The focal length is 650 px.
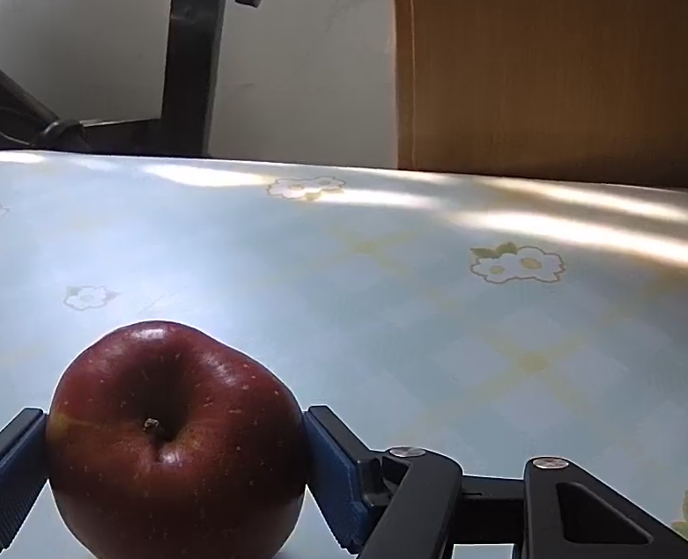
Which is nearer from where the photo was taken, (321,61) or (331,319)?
(331,319)

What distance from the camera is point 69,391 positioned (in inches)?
4.88

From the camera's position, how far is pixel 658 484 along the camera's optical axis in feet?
0.611

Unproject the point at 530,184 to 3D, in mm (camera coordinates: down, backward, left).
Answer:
(-56, -387, -115)

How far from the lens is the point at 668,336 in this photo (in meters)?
0.251

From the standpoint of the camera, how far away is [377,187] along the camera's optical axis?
37.9 centimetres

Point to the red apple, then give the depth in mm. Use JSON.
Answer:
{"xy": [175, 457], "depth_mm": 116}

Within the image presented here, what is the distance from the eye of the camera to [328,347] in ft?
0.815

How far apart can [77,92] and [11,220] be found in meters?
0.870

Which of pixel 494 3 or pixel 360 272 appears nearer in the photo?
pixel 360 272

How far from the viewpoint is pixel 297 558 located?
0.536ft

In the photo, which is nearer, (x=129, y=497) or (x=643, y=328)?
(x=129, y=497)

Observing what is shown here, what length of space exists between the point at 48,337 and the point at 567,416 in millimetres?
203

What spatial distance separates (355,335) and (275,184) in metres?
0.156

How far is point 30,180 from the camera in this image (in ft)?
1.307

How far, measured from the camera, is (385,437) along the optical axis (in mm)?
208

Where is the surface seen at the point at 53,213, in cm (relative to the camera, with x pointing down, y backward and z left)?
(-3.9, -35.3, 16.7)
